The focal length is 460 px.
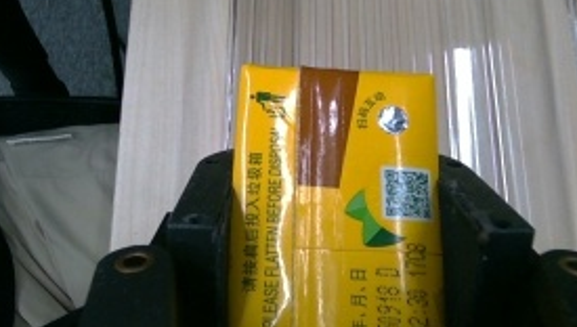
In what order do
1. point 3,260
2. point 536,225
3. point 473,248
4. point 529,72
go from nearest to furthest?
point 473,248, point 536,225, point 529,72, point 3,260

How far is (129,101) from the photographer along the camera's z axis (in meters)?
0.270

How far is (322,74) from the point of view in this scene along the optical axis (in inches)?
3.00

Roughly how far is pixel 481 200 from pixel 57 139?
0.373m

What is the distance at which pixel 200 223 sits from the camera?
2.50 inches

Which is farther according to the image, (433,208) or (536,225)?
(536,225)

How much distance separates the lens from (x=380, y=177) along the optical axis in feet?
0.239

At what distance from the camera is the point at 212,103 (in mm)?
273

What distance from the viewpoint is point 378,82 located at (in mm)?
77

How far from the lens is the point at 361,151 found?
0.243 feet

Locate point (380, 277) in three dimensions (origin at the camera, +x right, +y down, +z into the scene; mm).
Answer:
(14, 17, 69)

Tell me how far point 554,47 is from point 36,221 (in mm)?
376

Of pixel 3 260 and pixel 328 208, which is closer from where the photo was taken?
pixel 328 208

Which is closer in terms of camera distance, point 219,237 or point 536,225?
point 219,237

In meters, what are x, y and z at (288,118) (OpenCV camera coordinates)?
(0.000, -0.007, 0.075)

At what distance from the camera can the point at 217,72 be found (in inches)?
10.92

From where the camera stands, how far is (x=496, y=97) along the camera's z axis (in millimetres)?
277

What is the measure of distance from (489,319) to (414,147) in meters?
0.028

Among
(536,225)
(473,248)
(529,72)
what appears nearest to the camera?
(473,248)

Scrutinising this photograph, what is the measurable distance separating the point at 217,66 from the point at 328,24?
0.075 meters

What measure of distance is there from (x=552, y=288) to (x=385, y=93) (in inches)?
1.48

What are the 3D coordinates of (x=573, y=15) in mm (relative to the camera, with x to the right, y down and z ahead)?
(183, -95, 290)

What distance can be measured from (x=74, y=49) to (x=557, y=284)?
104.8 centimetres
